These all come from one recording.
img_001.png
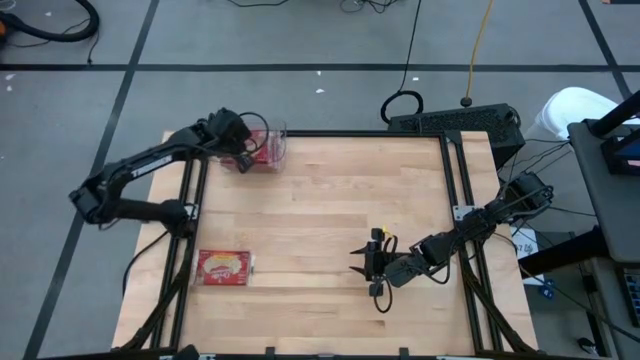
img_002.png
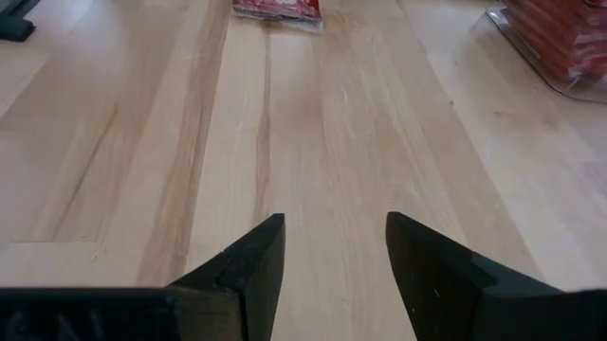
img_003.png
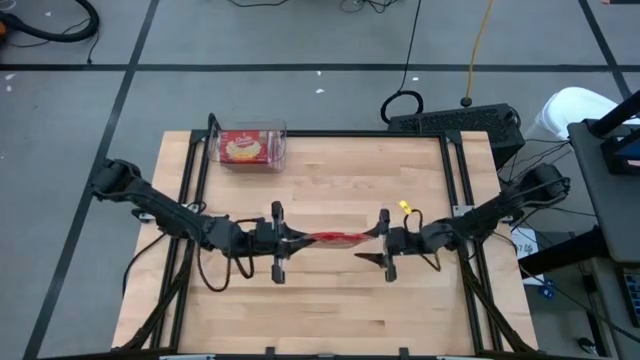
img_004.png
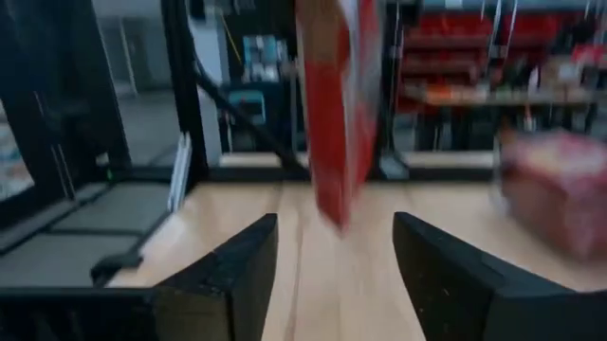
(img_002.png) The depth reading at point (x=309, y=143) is 247 millimetres.
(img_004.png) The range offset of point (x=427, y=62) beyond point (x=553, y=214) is 3369 millimetres.
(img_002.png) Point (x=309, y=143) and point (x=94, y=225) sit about 154 millimetres from each other.
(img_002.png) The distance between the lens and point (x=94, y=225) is 178 millimetres.
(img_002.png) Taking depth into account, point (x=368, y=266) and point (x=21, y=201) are 211 millimetres apart.
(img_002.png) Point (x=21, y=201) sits 180 millimetres from the camera.
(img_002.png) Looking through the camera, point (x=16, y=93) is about 228 millimetres away.
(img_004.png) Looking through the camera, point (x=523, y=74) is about 3005 millimetres away.
